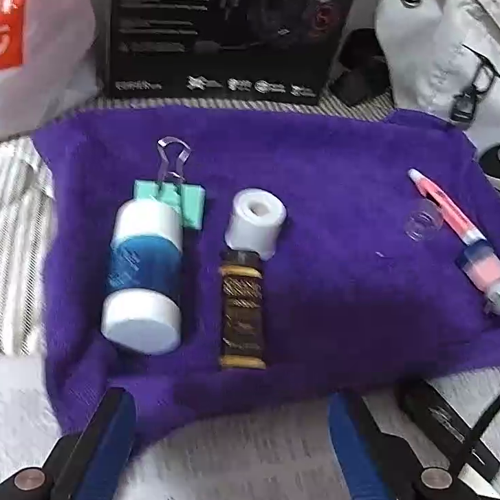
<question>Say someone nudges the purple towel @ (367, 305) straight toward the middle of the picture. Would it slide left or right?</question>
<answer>Left</answer>
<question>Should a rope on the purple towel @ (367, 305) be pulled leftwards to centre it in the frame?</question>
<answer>Yes</answer>
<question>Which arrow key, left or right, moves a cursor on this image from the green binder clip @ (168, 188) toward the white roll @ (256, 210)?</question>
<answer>Right</answer>
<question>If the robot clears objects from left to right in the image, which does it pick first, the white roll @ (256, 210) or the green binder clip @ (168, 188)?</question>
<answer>The green binder clip</answer>
